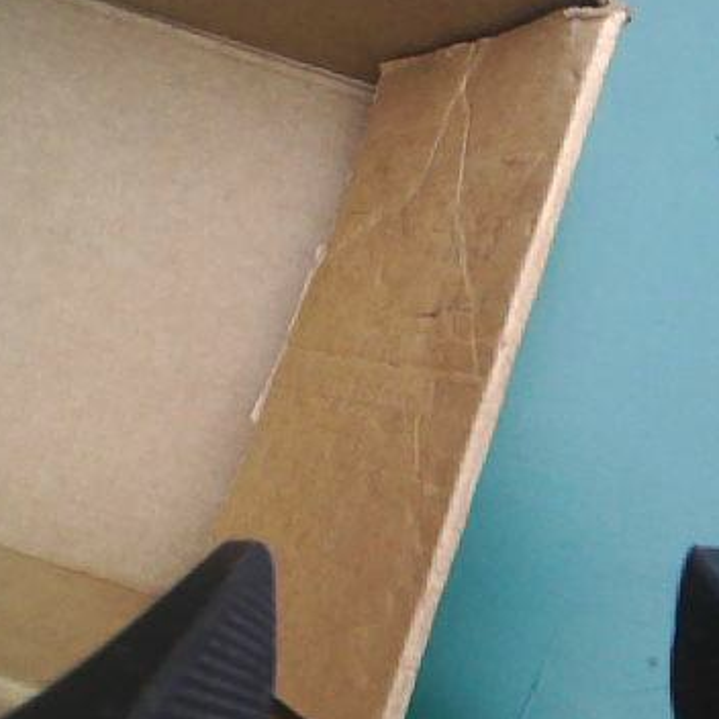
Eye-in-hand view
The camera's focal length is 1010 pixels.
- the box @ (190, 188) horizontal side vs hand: left
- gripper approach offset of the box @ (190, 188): 20 centimeters
